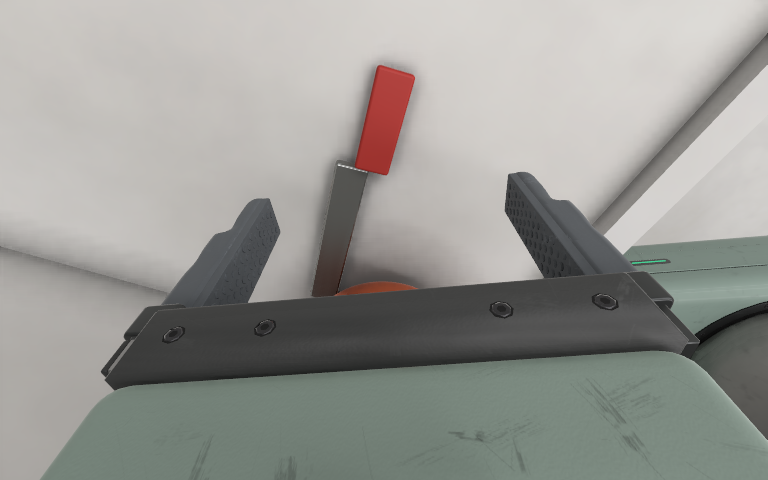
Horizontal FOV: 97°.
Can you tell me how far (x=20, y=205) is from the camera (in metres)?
0.24

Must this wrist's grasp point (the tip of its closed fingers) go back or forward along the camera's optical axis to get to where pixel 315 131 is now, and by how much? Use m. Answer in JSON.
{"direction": "forward", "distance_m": 0.047}

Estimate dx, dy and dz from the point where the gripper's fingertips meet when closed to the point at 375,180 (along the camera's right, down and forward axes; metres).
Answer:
(-0.008, -0.023, 0.066)

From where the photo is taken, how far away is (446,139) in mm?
213

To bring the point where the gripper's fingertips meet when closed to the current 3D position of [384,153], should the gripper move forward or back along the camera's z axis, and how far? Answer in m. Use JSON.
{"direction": "forward", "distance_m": 0.044}

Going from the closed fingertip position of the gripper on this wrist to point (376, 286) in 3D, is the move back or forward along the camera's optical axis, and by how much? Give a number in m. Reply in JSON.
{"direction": "forward", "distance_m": 0.081}

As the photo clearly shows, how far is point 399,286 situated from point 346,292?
0.128 ft

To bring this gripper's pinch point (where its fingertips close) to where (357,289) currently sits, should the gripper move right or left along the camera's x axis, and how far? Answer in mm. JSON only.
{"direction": "left", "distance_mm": 21}

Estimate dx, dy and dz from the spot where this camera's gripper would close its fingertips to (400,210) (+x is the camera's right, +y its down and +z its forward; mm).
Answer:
(10, -4, 79)

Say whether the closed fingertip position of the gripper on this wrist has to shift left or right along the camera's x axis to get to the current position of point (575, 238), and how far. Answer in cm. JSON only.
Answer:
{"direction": "right", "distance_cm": 5.9}

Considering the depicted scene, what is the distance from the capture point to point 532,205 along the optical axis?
12.8 cm

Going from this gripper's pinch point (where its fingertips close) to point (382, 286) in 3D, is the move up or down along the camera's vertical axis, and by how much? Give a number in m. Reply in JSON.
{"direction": "down", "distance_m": 0.051}

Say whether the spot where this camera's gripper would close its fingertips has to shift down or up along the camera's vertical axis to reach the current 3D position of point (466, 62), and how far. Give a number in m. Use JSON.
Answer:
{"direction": "up", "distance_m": 0.082}

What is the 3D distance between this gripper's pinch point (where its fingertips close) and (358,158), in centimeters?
5.9

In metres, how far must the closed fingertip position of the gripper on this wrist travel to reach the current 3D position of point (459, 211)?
0.10

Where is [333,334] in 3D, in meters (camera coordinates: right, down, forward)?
(-0.010, 0.019, 0.070)

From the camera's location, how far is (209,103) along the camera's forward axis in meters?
0.20

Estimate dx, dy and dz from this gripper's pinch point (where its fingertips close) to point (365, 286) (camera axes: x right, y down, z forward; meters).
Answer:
(-0.016, 0.051, 0.084)
